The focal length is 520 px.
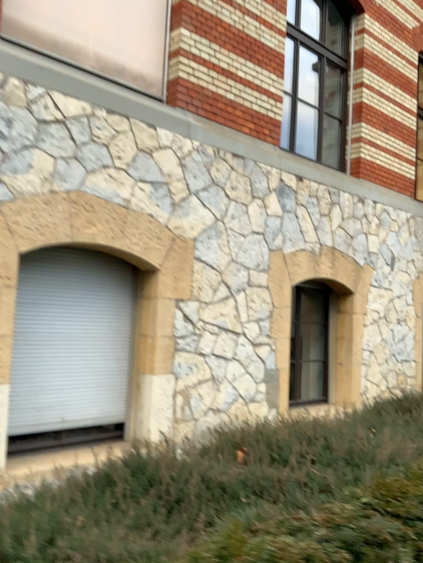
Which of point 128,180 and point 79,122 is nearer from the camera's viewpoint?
point 79,122

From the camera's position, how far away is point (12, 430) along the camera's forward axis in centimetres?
418

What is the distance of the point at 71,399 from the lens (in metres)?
4.57

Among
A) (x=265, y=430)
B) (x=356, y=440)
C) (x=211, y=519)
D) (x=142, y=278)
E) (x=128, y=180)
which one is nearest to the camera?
(x=211, y=519)

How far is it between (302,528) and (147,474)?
184 cm

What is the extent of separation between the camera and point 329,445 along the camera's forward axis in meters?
3.63

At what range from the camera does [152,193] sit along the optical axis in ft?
15.7

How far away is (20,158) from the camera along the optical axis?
12.8ft

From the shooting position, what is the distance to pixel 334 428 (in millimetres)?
4076

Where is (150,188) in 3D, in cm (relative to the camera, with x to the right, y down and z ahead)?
(-56, -85, 475)

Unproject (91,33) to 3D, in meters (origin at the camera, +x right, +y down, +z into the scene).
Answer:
(-1.06, -2.19, 4.62)

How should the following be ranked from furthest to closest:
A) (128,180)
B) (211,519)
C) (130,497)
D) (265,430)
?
(128,180)
(265,430)
(130,497)
(211,519)

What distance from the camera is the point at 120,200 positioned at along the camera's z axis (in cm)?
452

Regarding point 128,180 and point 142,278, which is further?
point 142,278

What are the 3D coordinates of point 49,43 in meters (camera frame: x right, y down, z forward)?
(-1.34, -1.97, 4.33)

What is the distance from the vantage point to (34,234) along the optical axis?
3.98 metres

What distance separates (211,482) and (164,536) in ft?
1.98

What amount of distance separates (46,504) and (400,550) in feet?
5.70

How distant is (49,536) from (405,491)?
62.1 inches

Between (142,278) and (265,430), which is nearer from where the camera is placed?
(265,430)

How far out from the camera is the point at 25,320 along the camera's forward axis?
425 cm

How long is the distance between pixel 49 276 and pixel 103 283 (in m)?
0.55

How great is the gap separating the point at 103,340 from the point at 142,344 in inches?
14.3
